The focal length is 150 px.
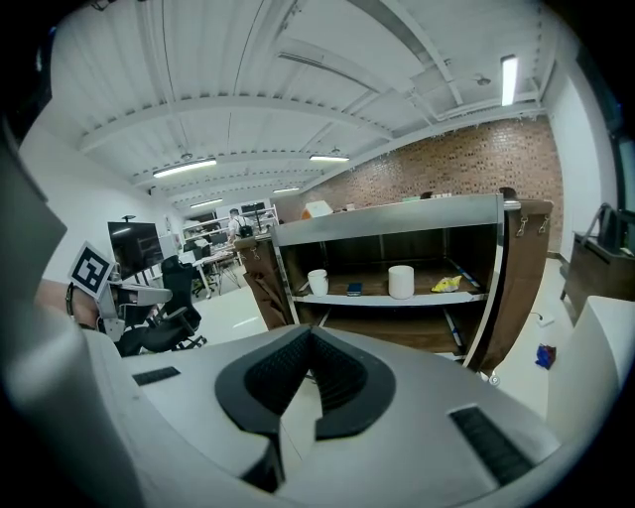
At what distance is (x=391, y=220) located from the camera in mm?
373

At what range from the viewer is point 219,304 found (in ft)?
7.467

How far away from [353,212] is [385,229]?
10.0 centimetres

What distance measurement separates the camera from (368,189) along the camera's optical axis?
3892 mm

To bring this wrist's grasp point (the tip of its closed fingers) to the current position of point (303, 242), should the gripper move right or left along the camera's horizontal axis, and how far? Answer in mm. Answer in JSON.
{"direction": "left", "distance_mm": 34}

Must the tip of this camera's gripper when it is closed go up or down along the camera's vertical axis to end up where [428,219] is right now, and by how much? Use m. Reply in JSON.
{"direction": "up", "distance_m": 0.141}

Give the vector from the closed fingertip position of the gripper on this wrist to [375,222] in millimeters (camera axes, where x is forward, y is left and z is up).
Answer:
(285, -173, 137)

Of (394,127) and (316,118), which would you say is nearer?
(316,118)

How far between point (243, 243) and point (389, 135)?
4123 millimetres

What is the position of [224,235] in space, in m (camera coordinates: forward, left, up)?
(4.509, 2.993, 0.578)

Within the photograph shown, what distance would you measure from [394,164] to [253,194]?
4.321 metres

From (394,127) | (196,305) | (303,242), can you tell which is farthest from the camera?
(394,127)

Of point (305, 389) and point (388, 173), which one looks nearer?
point (305, 389)

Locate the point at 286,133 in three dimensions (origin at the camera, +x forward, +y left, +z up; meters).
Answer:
(2.488, 0.575, 2.379)

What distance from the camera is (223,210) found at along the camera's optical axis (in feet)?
14.709

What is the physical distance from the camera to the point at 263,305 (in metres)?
0.791

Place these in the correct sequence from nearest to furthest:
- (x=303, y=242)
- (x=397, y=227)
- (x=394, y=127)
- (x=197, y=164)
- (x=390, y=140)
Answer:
(x=397, y=227), (x=303, y=242), (x=197, y=164), (x=394, y=127), (x=390, y=140)

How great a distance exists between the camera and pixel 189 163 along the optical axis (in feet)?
6.123

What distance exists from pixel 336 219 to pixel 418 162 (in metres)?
3.732

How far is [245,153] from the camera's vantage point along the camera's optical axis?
9.347ft

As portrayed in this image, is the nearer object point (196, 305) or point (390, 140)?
point (196, 305)

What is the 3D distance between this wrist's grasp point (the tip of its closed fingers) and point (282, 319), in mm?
681

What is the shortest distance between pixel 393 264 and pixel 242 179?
465.2cm

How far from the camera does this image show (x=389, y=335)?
0.642m

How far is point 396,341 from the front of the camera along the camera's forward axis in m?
0.593

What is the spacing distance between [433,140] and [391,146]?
1028 millimetres

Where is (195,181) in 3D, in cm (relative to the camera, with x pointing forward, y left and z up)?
(324.4, 327.7, 198.2)
